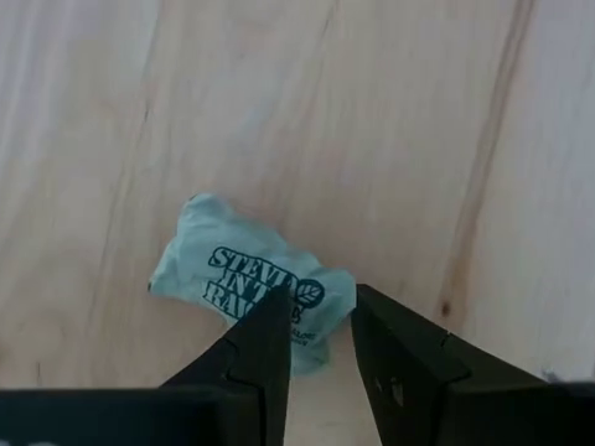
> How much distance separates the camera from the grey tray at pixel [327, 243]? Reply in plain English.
No grey tray in view, so I can't say.
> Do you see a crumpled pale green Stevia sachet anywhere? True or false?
true
